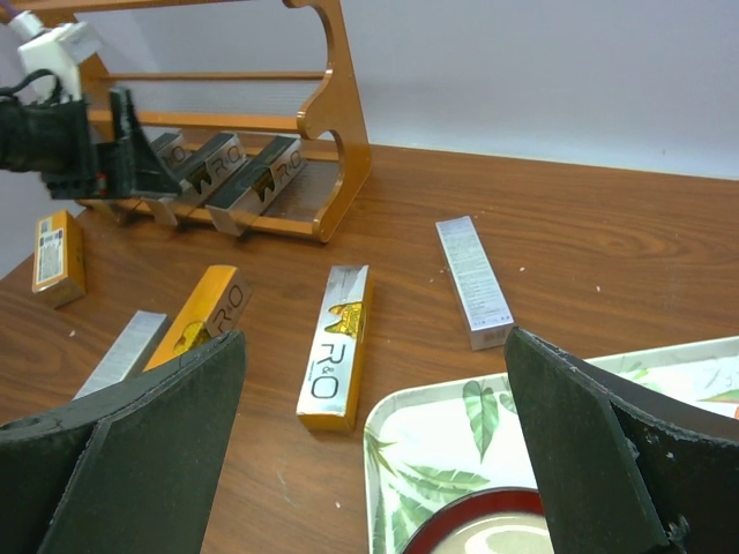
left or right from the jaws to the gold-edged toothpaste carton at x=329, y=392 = left
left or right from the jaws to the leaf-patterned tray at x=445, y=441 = right
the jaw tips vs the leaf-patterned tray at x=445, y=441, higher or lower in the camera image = higher
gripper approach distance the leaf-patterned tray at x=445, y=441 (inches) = 2.9
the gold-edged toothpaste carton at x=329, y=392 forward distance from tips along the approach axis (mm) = 113
